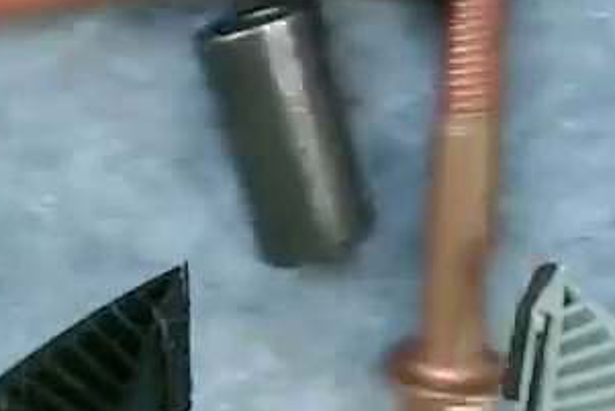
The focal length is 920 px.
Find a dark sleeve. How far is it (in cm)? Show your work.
Pixel: (289, 131)
Edge pixels: (252, 6), (323, 264)
Apparent size = √((323 - 252)² + (264 - 6)²) = 268 px
True size ≈ 3.6 cm
Depth = focal length · true size / apparent size = 920 · 3.6 / 268 = 12.4 cm
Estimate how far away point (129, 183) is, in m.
0.136
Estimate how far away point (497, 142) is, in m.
0.124
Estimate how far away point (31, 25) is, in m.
0.130
